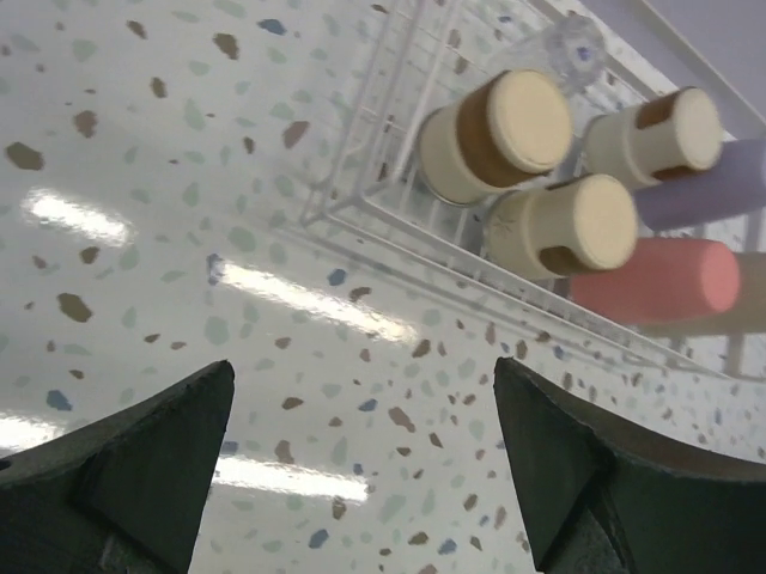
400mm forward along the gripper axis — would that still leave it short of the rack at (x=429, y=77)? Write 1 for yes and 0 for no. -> 0
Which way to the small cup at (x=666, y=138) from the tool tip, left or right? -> Right
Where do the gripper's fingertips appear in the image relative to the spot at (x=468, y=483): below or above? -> Above
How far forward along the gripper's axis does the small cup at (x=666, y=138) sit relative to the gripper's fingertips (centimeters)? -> 24.9cm
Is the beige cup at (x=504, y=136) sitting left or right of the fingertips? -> Right
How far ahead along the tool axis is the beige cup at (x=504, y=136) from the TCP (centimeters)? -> 16.9cm
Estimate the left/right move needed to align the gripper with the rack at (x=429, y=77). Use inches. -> 1.1in to the right
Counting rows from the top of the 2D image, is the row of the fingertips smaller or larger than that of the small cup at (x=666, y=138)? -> Larger
